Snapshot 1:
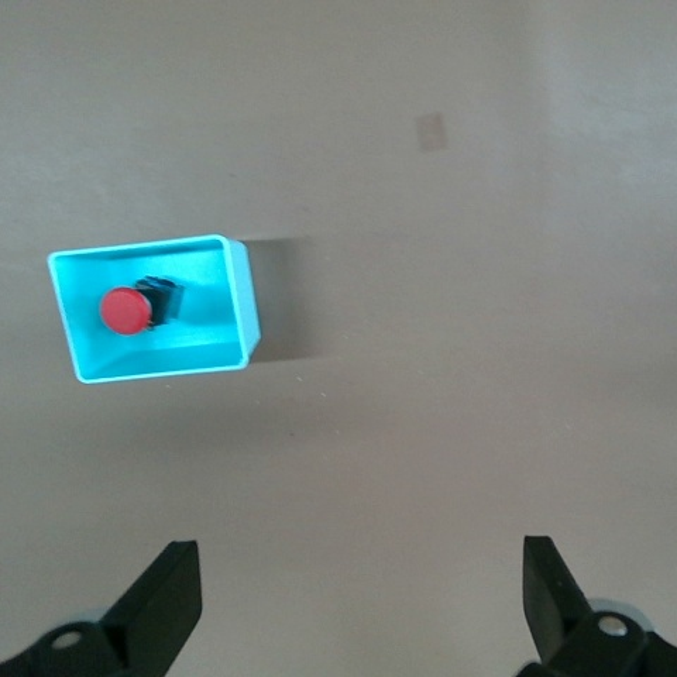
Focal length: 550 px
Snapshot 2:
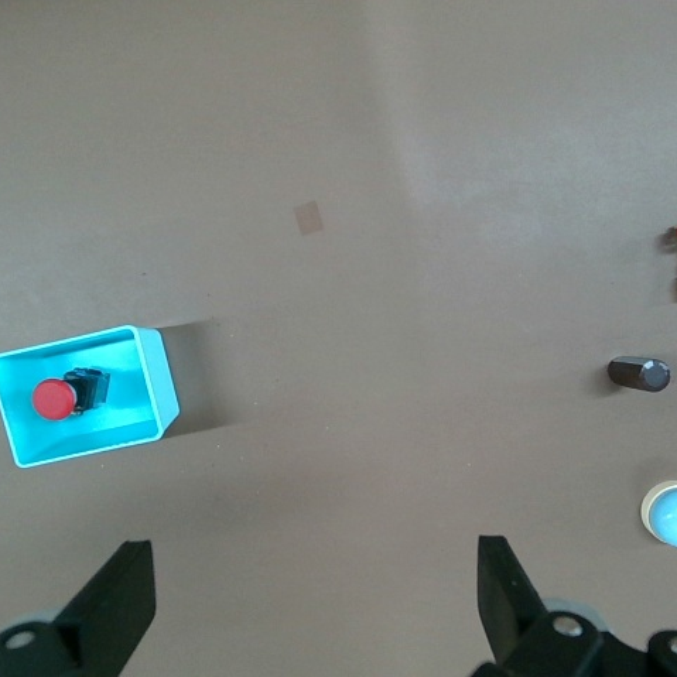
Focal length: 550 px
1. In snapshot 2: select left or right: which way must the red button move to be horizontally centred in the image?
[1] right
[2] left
[1] right
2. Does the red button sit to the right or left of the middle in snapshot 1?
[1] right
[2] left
[2] left
